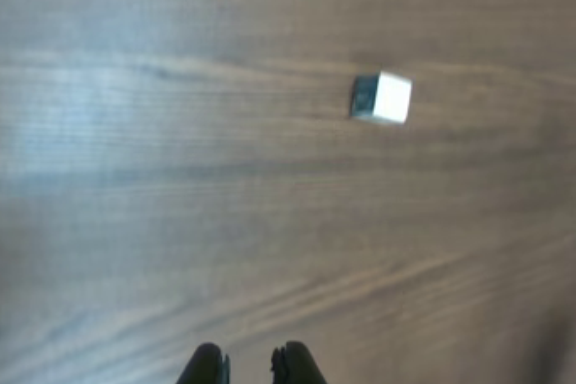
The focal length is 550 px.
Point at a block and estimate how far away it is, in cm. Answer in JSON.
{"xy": [381, 91], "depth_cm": 39.6}
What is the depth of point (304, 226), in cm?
40.9
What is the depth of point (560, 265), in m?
0.531
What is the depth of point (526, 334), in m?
0.516
